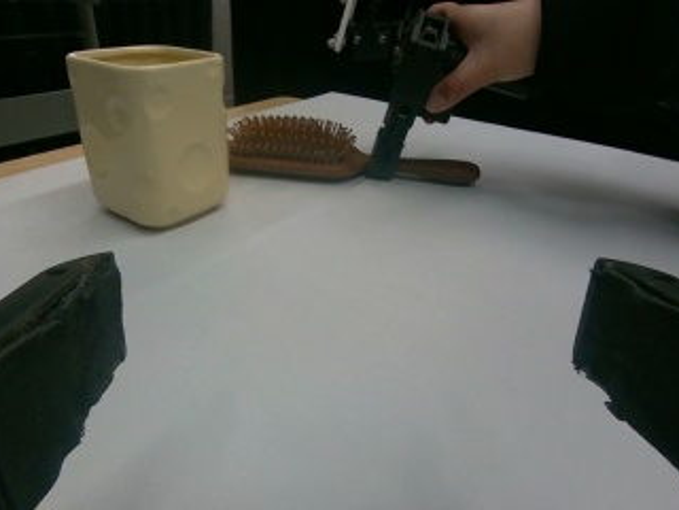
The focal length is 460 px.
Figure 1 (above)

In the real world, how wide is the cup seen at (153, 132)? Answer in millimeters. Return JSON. {"result_mm": 98}
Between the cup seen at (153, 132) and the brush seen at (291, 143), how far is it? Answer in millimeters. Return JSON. {"result_mm": 150}
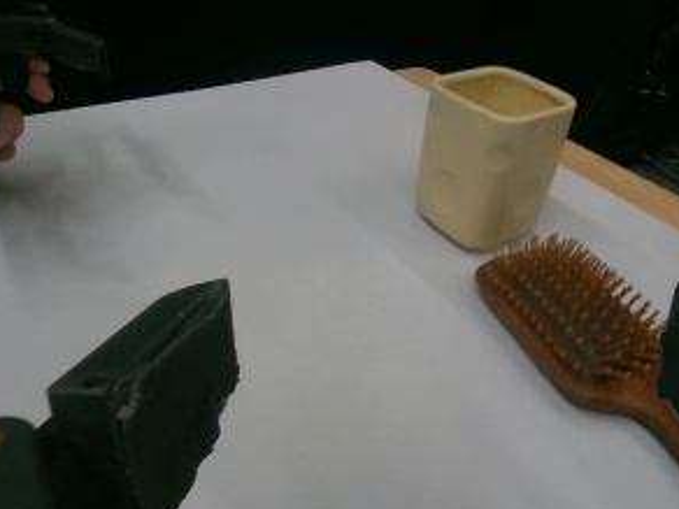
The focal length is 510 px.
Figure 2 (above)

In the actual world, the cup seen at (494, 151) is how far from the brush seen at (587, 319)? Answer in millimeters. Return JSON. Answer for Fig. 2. {"result_mm": 119}
